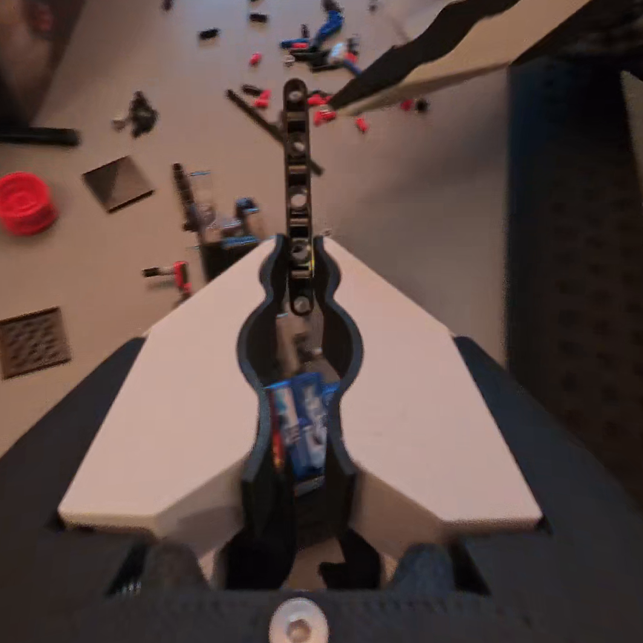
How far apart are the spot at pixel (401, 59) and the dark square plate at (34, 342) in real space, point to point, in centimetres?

22.6

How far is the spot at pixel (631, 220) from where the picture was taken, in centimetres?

35.2

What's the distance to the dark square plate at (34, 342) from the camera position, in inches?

10.0

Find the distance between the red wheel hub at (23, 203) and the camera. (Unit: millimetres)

267

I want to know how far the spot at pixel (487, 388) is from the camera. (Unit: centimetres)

8.5

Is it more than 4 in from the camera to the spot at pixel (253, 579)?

Yes

